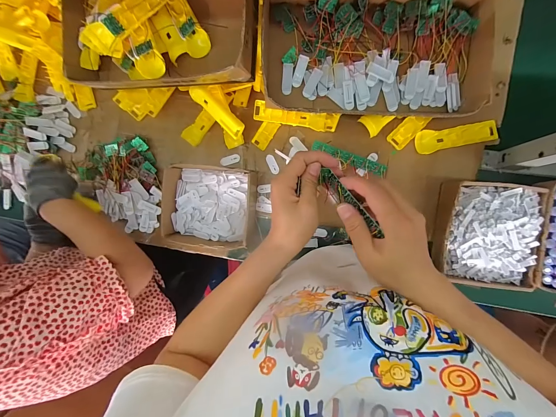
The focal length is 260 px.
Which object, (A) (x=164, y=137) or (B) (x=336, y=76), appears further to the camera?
(A) (x=164, y=137)

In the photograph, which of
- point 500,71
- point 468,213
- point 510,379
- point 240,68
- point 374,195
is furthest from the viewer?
point 500,71

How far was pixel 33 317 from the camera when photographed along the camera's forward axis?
0.41 meters

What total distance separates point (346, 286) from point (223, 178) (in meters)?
0.42

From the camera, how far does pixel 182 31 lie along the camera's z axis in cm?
50.9

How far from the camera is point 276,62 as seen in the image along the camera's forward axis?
0.53m

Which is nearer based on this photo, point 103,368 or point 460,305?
point 460,305

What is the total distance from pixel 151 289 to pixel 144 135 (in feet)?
1.31

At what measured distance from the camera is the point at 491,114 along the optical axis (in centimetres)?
59.1

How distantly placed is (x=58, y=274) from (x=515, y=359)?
2.263ft

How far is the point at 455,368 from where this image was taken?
19.1 cm

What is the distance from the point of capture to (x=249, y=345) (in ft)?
0.74

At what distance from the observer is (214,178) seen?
629 millimetres

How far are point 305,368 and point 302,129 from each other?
1.737 feet

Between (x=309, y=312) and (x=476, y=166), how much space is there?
55.6cm

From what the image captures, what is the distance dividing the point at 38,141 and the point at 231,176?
53.9cm

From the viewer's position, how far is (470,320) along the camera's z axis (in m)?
0.27

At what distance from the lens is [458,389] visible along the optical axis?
0.18 metres

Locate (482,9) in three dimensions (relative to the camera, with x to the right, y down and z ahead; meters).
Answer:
(0.385, -0.375, 0.489)

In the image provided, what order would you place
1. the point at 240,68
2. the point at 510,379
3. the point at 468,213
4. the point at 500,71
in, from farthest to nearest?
the point at 500,71, the point at 468,213, the point at 240,68, the point at 510,379

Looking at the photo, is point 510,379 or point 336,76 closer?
point 510,379

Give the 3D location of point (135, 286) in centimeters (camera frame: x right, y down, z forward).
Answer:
(-30.0, 16.4, 54.7)

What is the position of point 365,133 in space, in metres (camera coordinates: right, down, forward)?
(0.201, -0.173, 0.594)
